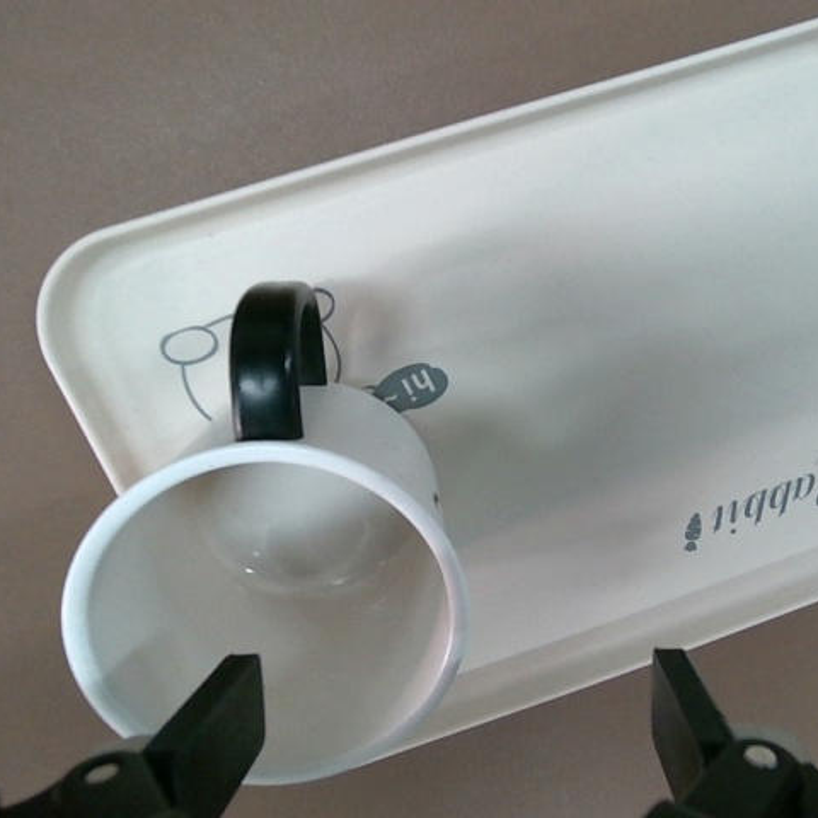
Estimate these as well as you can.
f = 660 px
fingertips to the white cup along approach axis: 3.1 inches.
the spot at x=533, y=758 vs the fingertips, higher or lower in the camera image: Lower.
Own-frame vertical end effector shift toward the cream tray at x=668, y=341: Up.
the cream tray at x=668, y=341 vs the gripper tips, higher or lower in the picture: Higher.
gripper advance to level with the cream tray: 3.6 inches.
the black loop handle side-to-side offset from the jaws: Left: 1.7 inches.
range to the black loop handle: 6.2 inches.
